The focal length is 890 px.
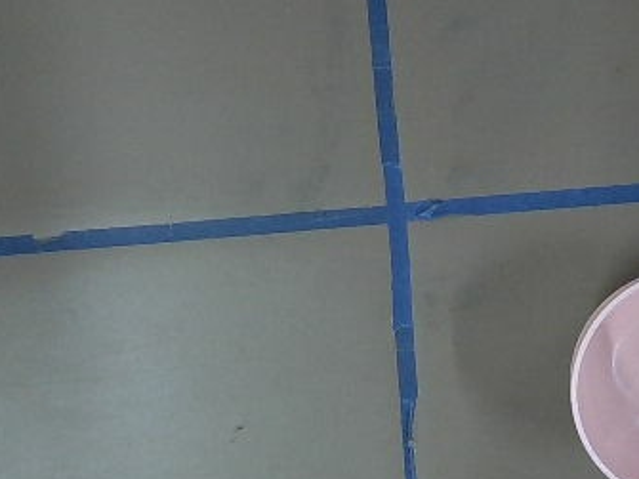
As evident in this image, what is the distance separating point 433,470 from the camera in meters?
0.48

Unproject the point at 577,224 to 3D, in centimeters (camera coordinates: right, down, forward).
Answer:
(13.7, -0.8, 46.2)

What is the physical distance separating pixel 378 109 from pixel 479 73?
0.06 m

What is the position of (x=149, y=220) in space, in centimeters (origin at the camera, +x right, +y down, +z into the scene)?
(-8.8, -1.0, 47.6)

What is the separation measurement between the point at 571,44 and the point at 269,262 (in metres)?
0.20

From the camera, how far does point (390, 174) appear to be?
0.47 meters

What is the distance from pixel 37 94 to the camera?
473 mm

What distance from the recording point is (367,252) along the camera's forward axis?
0.47 metres

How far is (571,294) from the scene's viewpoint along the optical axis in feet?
1.53

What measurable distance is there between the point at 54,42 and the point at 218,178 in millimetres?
107

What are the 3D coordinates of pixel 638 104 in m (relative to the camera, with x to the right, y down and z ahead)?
(0.168, -0.072, 0.452)

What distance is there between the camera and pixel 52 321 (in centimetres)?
48.5

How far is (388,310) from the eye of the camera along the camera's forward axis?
1.552 ft

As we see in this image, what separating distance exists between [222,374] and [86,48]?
0.18 metres

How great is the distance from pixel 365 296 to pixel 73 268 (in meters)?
0.15

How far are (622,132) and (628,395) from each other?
0.467 feet

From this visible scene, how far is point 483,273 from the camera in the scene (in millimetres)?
468

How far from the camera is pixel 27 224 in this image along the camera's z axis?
480 mm
